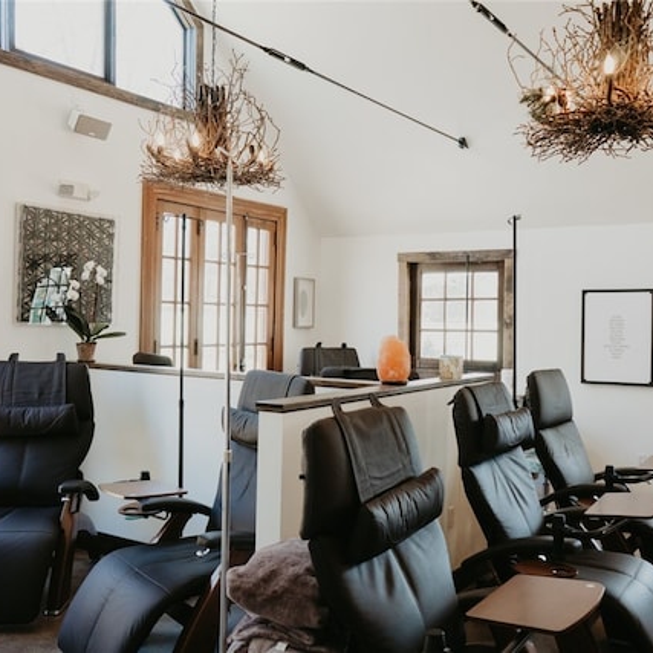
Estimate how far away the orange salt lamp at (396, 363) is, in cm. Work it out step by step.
Endpoints: (393, 335), (393, 385)
Actual size ~ 24.2 cm
Size in the image = 385 - 335 = 50 px
Focal length ~ 750 px
Distance from the camera = focal length * actual size / size in the image = 750 * 24.2 / 50 = 363.0 cm
